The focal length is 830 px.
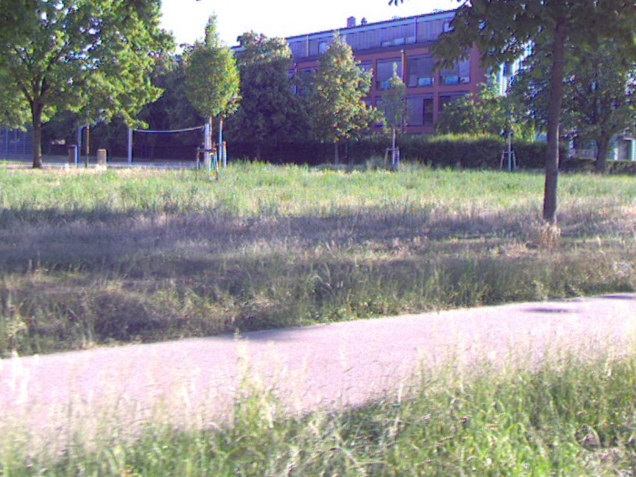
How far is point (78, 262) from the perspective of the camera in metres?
7.06

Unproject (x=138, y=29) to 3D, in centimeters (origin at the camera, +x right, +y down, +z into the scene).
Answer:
(-690, -769, 3072)

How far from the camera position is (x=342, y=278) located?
7392mm

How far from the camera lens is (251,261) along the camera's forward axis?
756 cm

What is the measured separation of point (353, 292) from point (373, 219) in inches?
231

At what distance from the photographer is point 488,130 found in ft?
184

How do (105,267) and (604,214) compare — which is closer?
(105,267)

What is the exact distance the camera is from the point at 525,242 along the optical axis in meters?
10.3

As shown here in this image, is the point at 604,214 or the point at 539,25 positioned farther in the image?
the point at 604,214

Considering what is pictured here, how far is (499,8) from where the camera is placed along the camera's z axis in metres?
9.94

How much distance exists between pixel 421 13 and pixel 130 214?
63905mm

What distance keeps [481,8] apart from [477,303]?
13.6 ft

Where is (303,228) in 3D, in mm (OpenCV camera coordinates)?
(-213, -137, 11151)

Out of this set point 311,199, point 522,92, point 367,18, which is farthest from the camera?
point 367,18

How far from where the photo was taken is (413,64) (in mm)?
71059

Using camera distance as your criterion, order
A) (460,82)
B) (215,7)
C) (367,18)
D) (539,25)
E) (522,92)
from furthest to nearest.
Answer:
(367,18) → (460,82) → (522,92) → (215,7) → (539,25)

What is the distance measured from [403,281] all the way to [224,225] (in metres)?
4.16

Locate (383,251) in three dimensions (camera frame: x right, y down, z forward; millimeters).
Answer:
(672, 128, 9036)

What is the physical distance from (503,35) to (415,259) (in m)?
4.98

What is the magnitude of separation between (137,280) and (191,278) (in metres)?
0.55

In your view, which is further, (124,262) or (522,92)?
(522,92)

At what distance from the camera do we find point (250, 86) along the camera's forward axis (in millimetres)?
61829

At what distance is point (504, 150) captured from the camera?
48306 millimetres
